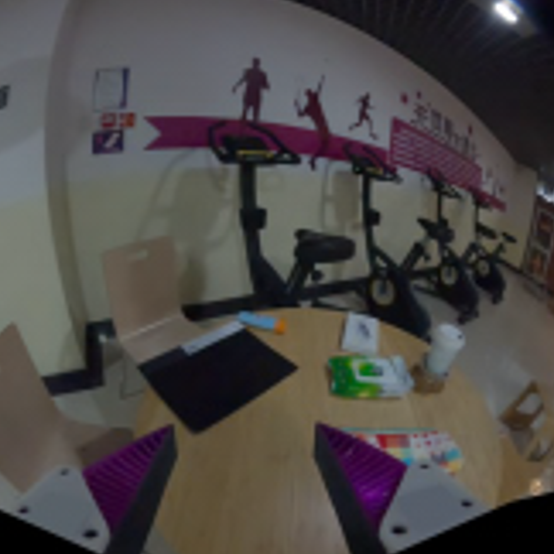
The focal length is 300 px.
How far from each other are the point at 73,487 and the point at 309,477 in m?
0.498

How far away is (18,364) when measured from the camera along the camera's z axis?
23.24 inches

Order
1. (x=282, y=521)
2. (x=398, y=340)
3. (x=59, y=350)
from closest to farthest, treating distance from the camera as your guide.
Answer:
(x=282, y=521) → (x=398, y=340) → (x=59, y=350)

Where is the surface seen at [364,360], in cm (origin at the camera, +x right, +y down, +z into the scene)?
(22.7, 20.7, 72.3)

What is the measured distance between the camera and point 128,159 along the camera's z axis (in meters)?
1.582

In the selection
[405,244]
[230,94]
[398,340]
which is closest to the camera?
[398,340]

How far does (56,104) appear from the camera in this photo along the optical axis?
3.204 feet

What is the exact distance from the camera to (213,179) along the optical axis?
196.0 cm

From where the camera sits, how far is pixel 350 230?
110.62 inches

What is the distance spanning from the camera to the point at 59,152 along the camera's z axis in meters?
1.187

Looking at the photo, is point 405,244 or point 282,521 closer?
point 282,521

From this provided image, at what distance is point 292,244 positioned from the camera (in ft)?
8.338

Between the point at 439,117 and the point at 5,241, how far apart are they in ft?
13.634

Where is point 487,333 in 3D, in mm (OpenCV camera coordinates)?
(2346, 514, 2642)

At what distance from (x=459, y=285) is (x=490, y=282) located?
1303 mm

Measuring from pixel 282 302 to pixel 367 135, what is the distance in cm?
187.4

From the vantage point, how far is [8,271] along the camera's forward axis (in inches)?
38.77

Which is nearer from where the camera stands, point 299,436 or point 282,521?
point 282,521

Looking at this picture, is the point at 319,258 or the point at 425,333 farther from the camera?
the point at 425,333

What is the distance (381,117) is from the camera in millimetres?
2431

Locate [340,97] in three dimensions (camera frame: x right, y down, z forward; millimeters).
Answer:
(560, -1520, 2136)

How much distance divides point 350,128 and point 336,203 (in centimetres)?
70.9

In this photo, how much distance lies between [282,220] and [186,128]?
105.3 cm
